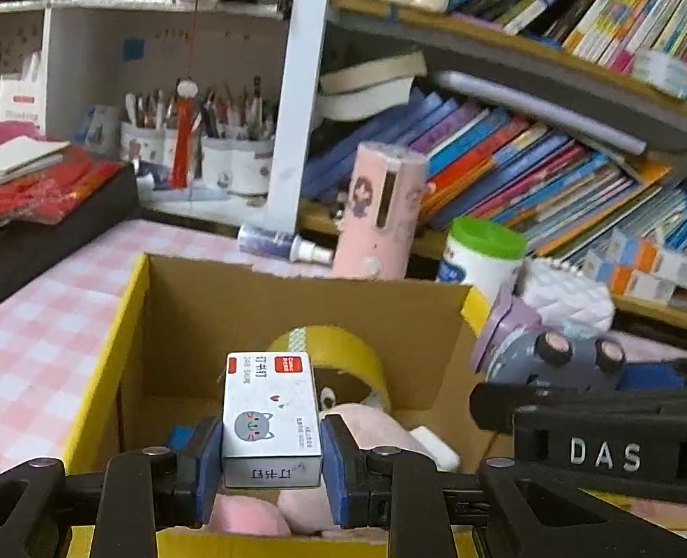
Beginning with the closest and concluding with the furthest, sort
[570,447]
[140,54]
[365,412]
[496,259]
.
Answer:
[570,447] → [365,412] → [496,259] → [140,54]

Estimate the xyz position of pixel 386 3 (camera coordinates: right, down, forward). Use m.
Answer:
(0.060, -0.331, 0.566)

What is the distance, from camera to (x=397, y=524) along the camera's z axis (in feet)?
0.243

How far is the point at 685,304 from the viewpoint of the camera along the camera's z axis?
0.704 metres

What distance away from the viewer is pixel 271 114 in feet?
2.773

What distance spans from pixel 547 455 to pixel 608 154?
68.0 centimetres

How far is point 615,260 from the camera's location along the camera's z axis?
2.234 feet

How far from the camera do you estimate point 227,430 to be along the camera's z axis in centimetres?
14.1

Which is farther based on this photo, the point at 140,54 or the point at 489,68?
the point at 140,54

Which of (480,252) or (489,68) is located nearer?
(480,252)

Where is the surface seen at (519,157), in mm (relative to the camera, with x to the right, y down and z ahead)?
(253, -172, 698)

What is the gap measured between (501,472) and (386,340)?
0.965ft

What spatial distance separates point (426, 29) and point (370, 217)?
298 millimetres

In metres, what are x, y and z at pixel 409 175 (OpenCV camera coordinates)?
(0.073, -0.112, 0.555)

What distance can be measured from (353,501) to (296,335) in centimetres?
25.8

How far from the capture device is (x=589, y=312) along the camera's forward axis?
59.7 centimetres

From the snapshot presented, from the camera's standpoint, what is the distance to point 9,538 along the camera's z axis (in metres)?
0.057

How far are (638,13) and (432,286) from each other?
57.0 centimetres

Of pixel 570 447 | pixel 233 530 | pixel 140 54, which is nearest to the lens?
pixel 570 447

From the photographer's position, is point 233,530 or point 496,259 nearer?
point 233,530

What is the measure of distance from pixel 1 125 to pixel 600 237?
0.961 meters

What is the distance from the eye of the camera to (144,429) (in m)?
0.337

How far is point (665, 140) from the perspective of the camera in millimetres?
702
